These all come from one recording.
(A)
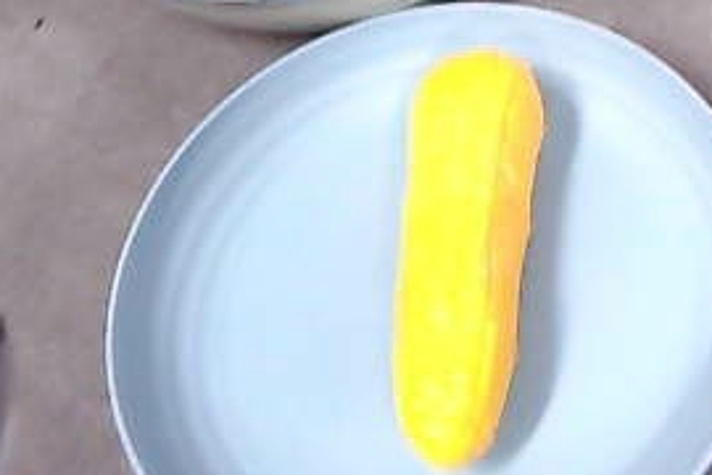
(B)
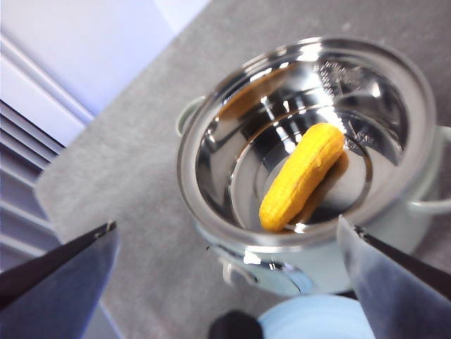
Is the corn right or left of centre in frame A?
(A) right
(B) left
(A) right
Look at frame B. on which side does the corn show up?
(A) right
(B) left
(A) right
